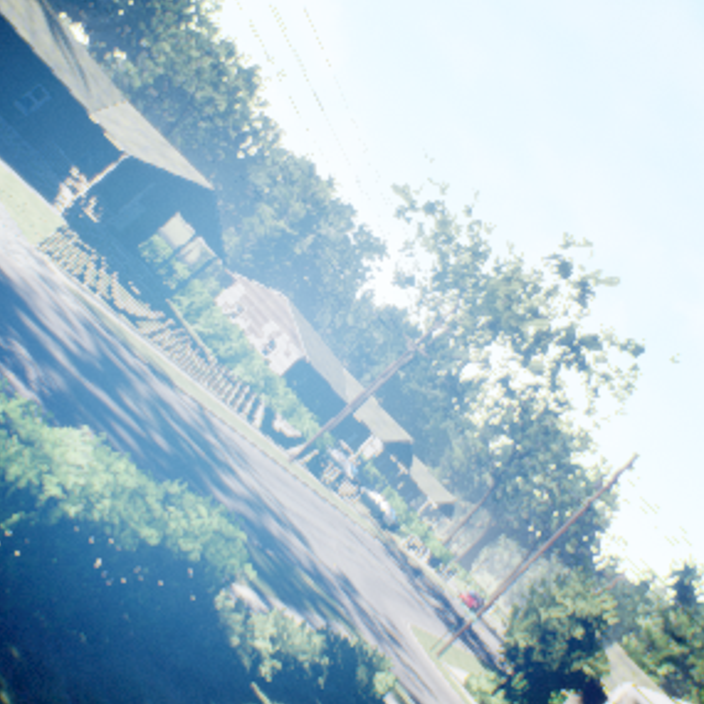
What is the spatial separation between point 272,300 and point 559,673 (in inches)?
1587

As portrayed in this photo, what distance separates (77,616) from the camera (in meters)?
8.94

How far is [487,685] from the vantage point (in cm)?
3445

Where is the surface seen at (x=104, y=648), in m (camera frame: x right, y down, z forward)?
(-2.85, 3.34, 9.53)

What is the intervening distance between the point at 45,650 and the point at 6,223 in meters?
19.2

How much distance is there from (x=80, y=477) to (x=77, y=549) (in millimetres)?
692

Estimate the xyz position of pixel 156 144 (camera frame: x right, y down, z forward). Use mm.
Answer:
(-10935, -11756, 43185)

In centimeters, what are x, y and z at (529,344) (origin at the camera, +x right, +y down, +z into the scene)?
(1204, -77, 5383)

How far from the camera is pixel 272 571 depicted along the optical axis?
2017cm

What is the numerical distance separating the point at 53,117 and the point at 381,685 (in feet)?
109

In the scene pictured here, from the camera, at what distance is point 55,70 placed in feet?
122

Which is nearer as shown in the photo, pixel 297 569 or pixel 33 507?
pixel 33 507

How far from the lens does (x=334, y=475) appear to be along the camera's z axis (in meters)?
51.2

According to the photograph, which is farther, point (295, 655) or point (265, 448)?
point (265, 448)

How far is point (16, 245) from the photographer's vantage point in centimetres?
2317

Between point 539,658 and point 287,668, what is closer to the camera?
point 287,668

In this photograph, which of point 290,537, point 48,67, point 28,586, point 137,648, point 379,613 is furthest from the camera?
point 48,67

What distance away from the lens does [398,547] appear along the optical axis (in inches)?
2470

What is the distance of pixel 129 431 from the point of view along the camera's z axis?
18.8 m

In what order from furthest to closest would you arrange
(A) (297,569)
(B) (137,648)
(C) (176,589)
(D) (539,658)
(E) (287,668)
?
(D) (539,658), (A) (297,569), (E) (287,668), (B) (137,648), (C) (176,589)

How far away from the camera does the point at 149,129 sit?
45.2 metres

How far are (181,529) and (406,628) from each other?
2525 centimetres

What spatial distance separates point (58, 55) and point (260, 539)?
1131 inches
